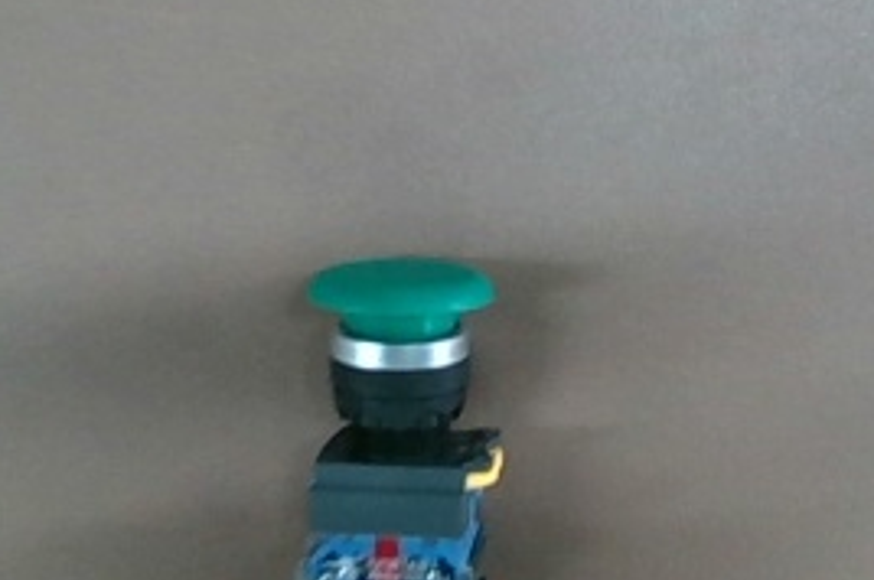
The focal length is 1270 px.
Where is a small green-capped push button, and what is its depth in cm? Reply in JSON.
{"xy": [386, 298], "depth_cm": 25.8}
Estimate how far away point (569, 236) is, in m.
0.281
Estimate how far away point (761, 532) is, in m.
0.282
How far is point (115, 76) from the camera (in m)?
0.284
